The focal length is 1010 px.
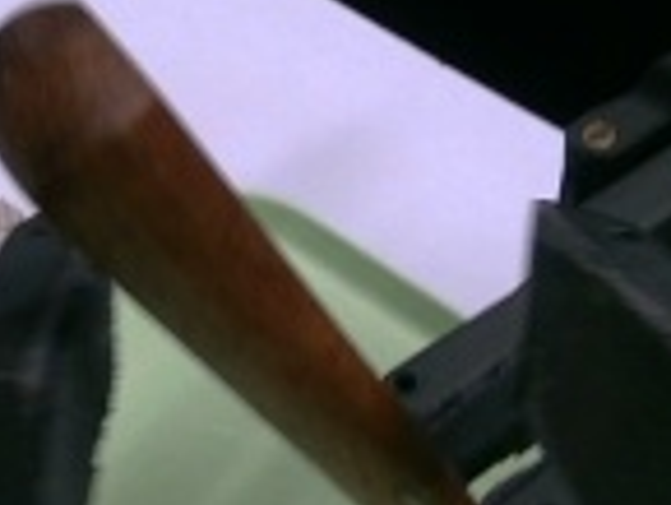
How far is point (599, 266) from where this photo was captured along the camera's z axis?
9.2cm

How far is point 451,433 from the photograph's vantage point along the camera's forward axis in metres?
0.138

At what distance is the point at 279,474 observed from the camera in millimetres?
270

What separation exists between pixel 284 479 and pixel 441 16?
34.75 inches

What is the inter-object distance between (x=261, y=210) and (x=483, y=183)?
13.4cm

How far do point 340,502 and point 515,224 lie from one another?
18.9cm

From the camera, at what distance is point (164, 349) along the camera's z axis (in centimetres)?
28.5

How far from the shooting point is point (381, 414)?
0.108 metres

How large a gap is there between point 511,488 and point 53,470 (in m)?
0.069

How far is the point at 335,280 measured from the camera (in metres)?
0.344

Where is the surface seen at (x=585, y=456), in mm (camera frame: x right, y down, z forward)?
(22, 18, 93)

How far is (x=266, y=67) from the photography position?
449 millimetres

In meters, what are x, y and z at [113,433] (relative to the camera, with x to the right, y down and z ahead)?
(-0.058, 0.047, 0.257)

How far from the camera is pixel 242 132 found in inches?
15.77

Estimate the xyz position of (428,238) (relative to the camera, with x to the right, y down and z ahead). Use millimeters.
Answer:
(34, -6, 393)

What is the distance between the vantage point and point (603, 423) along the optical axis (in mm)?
89
